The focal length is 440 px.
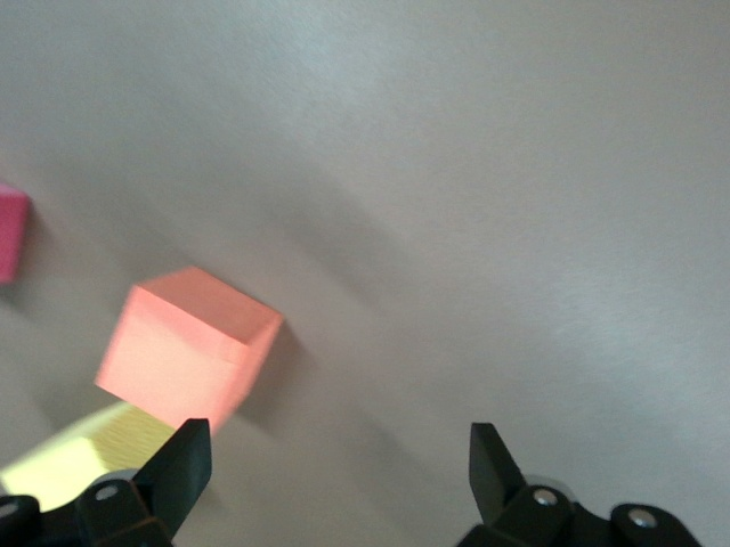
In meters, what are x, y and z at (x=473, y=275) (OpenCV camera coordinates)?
(0.059, -0.002, 0.248)

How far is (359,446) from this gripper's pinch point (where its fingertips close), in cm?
11.9

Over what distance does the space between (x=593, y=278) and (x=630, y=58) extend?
11.2 cm

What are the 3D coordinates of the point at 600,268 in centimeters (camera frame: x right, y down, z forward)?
(12.6, -0.5, 23.8)

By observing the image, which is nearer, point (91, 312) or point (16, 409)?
point (91, 312)

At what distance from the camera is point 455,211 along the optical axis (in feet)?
0.796

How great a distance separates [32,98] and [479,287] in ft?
0.942

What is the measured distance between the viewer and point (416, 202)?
9.62 inches

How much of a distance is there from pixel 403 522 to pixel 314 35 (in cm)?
29.4

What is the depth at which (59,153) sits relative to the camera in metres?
0.266

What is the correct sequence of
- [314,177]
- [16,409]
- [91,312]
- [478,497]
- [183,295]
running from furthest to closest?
[16,409]
[91,312]
[314,177]
[183,295]
[478,497]

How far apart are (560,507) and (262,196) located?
0.695 feet

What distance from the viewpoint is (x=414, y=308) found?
25.5cm

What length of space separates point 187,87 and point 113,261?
0.116 m

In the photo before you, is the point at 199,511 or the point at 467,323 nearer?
the point at 467,323

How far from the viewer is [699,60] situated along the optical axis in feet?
0.706

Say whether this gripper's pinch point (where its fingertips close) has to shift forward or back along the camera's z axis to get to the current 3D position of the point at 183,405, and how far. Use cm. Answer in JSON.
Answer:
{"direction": "forward", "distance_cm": 5.5}

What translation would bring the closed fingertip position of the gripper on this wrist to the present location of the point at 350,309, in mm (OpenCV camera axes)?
(0, -44, 96)

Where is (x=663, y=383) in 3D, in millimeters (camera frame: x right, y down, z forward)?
(165, 59, 245)

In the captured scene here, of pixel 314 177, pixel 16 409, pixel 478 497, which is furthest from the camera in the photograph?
pixel 16 409

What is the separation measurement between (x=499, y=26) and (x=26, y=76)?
0.892 ft

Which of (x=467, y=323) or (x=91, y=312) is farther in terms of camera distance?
(x=91, y=312)

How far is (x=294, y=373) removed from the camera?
0.893 feet

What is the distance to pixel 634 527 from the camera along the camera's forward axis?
9.3 centimetres

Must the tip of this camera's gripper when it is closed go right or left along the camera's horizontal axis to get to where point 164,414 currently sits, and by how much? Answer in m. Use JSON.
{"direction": "left", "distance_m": 0.093}

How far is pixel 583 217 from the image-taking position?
235 mm

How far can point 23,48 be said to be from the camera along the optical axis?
25.8 centimetres
